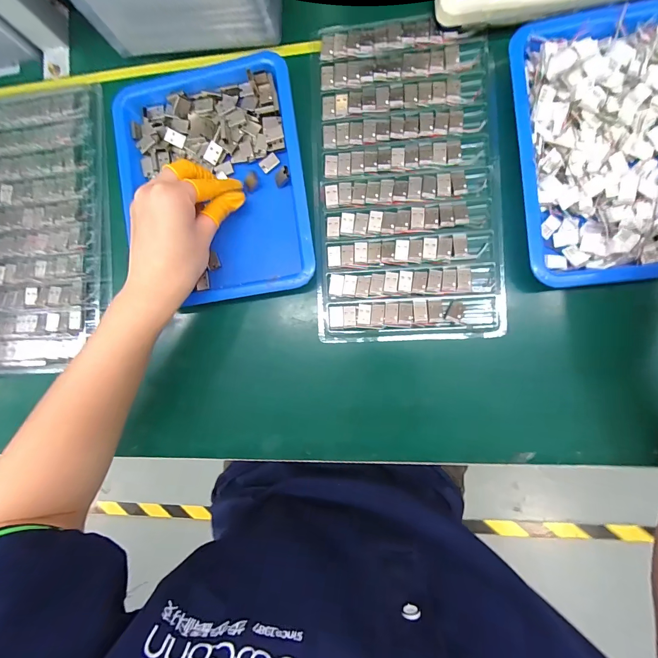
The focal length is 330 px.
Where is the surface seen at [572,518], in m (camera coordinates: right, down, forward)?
(0.710, 0.554, 0.969)

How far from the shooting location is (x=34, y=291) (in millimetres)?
348

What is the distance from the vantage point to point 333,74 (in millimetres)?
309

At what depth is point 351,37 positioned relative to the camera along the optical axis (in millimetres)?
309

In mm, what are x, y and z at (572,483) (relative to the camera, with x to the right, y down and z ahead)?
(706, 448, 964)

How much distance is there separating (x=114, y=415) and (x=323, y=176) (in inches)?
10.86

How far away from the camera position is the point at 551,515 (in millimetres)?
979

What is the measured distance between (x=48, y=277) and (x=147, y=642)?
1.127ft

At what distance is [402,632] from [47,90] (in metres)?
0.554

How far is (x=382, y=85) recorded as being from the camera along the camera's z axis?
0.304 m

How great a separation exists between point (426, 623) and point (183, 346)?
0.977ft

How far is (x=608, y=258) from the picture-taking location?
269 millimetres

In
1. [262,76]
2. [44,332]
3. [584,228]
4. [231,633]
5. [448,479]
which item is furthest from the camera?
[448,479]

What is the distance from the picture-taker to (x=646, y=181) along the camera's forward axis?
27.4cm

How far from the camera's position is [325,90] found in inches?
12.20

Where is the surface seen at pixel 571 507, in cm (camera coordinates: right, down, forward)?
(71.0, 52.3, 97.2)

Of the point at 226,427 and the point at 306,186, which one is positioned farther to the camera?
the point at 226,427

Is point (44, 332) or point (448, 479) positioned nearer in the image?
point (44, 332)

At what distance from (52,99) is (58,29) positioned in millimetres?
70

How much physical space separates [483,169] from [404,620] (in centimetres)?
33.6

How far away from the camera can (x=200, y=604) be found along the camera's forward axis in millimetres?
190

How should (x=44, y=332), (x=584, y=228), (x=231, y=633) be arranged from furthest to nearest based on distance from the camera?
1. (x=44, y=332)
2. (x=584, y=228)
3. (x=231, y=633)
